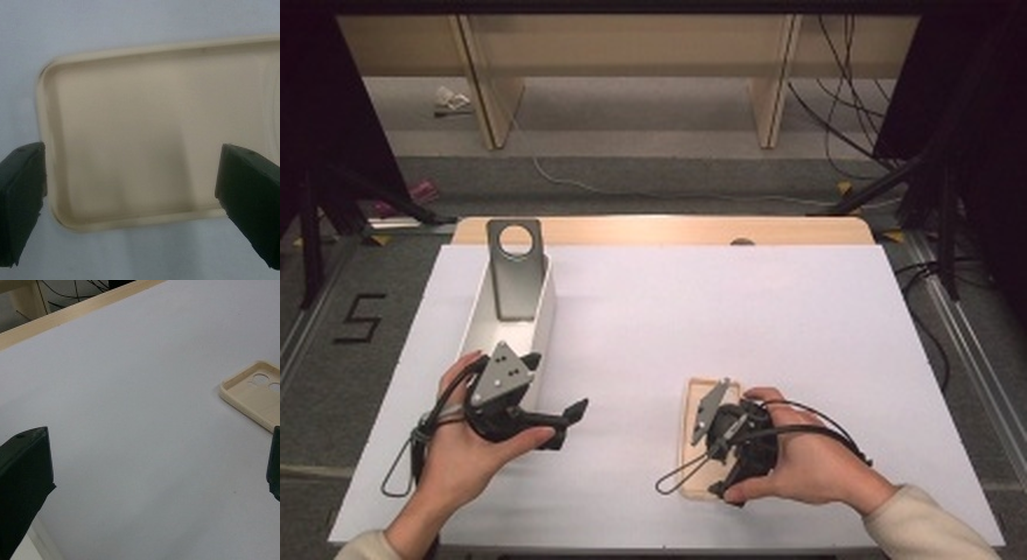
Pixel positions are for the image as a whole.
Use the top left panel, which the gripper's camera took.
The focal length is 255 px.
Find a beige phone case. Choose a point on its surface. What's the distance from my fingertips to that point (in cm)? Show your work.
Where the fingertips would meet: at (128, 154), depth ≈ 11.2 cm
Beige phone case: at (153, 127), depth ≈ 12.8 cm
Forward = object depth − fingertip depth = 12.8 − 11.2 = 1.6 cm
Right of the fingertips ≈ 1.4 cm
Down from the fingertips ≈ -1.3 cm
Distance = √(forward² + right² + down²) = √(1.6² + 1.4² + (-1.3)²) = 2.5 cm
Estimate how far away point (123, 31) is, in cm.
12.5
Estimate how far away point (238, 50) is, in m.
0.127
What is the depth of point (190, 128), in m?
0.128
